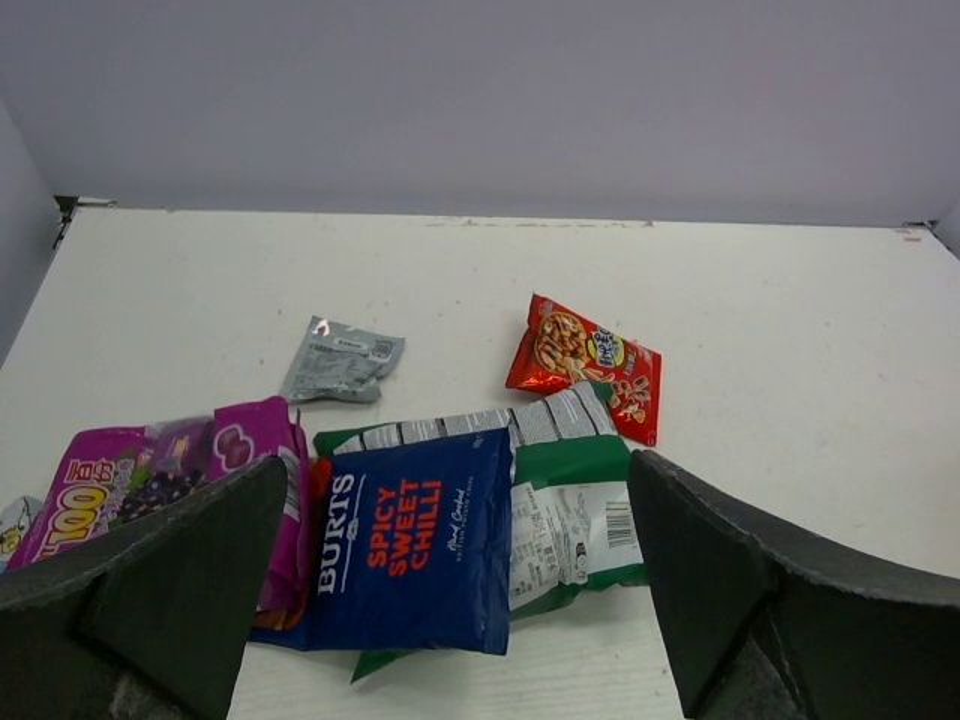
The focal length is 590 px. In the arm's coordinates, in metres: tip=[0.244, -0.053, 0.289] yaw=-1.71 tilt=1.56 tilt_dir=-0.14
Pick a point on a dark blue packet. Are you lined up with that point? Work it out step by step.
Dark blue packet: at (411, 576)
Spot straight below the gripper: (413, 702)
Offset right in the image ≈ -0.008 m
Offset up in the image ≈ 0.051 m
Image right, in the arm's axes = (cos(yaw), sin(yaw)) = (cos(-1.71), sin(-1.71)) = (-0.139, -0.990)
Image up, in the arm's axes = (-sin(yaw), cos(yaw)) = (0.990, -0.139)
Move = offset right * image right + offset up * image up = -0.008 * (-0.139, -0.990) + 0.051 * (0.990, -0.139) = (0.052, 0.001) m
Target = tip + move = (0.244, -0.053) + (0.052, 0.001) = (0.296, -0.052) m
Length of the move = sqrt(0.052^2 + 0.001^2) = 0.052 m
Lined up (within 0.02 m)? 0.052 >= 0.02, so no
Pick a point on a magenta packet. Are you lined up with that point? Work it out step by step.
Magenta packet: at (117, 473)
Spot straight below the gripper: (413, 702)
Offset right in the image ≈ -0.202 m
Offset up in the image ≈ 0.114 m
Image right, in the arm's axes = (cos(yaw), sin(yaw)) = (cos(-1.71), sin(-1.71)) = (-0.139, -0.990)
Image up, in the arm's axes = (-sin(yaw), cos(yaw)) = (0.990, -0.139)
Move = offset right * image right + offset up * image up = -0.202 * (-0.139, -0.990) + 0.114 * (0.990, -0.139) = (0.141, 0.184) m
Target = tip + move = (0.244, -0.053) + (0.141, 0.184) = (0.385, 0.131) m
Length of the move = sqrt(0.141^2 + 0.184^2) = 0.232 m
Lined up (within 0.02 m)? 0.232 >= 0.02, so no
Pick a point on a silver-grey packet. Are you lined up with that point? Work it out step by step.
Silver-grey packet: at (341, 360)
Spot straight below the gripper: (413, 702)
Offset right in the image ≈ -0.085 m
Offset up in the image ≈ 0.262 m
Image right, in the arm's axes = (cos(yaw), sin(yaw)) = (cos(-1.71), sin(-1.71)) = (-0.139, -0.990)
Image up, in the arm's axes = (-sin(yaw), cos(yaw)) = (0.990, -0.139)
Move = offset right * image right + offset up * image up = -0.085 * (-0.139, -0.990) + 0.262 * (0.990, -0.139) = (0.271, 0.048) m
Target = tip + move = (0.244, -0.053) + (0.271, 0.048) = (0.515, -0.005) m
Length of the move = sqrt(0.271^2 + 0.048^2) = 0.275 m
Lined up (within 0.02 m)? 0.275 >= 0.02, so no
